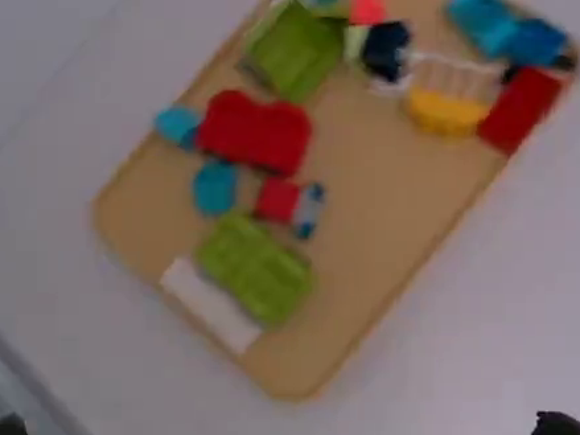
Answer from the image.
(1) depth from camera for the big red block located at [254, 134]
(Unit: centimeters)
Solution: 43.9
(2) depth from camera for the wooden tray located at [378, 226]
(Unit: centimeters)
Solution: 42.5
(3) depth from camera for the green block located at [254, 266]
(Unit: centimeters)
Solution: 41.2
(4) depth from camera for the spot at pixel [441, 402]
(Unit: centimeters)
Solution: 38.5
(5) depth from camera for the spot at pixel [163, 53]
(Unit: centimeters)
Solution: 51.1
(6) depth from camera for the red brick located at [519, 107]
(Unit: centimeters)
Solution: 41.1
